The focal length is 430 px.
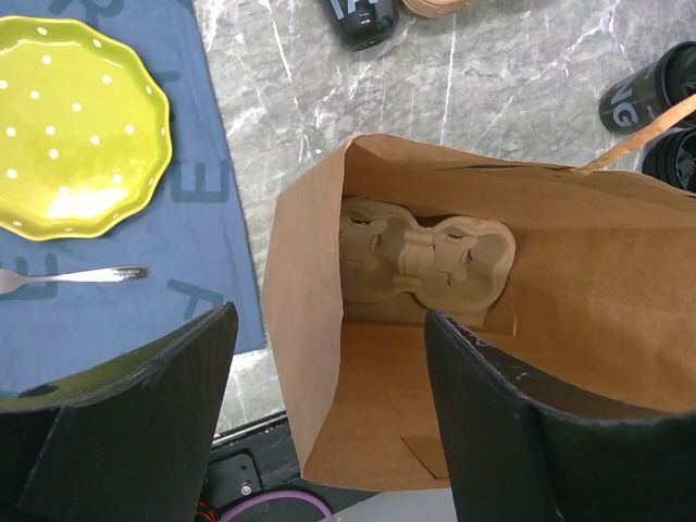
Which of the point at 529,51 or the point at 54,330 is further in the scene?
the point at 529,51

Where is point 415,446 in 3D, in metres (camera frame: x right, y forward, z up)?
(0.030, 0.184, -0.079)

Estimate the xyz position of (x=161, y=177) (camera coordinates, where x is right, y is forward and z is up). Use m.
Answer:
(-0.179, 0.411, 0.083)

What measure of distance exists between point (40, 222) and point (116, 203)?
0.219 feet

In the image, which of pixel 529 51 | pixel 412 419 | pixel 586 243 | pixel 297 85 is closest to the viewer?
pixel 412 419

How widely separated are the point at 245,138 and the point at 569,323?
0.354m

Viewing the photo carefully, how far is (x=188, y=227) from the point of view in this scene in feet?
1.376

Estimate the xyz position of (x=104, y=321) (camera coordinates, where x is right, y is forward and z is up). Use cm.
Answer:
(-23.1, 40.3, -5.5)

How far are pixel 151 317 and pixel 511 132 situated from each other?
0.448m

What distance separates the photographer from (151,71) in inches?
15.97

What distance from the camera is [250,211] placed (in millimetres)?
438

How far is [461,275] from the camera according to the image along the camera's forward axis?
46.1 cm

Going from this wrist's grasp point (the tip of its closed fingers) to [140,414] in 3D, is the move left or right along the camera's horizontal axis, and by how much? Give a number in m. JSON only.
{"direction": "left", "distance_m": 0.034}

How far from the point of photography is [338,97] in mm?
454

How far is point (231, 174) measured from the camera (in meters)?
0.427

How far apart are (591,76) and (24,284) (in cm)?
66.8

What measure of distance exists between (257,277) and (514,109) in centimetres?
36.0

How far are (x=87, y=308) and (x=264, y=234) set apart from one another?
181 millimetres

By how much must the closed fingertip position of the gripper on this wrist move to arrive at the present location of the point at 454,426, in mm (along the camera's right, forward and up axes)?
(34, -40, -25)

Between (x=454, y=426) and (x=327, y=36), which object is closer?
(x=454, y=426)

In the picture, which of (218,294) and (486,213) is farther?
(218,294)

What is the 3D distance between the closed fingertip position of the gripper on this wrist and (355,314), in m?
0.300

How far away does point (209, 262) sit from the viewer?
425mm

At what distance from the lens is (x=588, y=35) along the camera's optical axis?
524mm

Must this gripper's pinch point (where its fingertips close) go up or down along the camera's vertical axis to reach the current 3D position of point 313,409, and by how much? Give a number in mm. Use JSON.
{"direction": "down", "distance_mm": 36}

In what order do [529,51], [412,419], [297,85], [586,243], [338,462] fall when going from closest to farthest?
[338,462] → [412,419] → [586,243] → [297,85] → [529,51]

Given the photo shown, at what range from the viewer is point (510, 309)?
17.96 inches
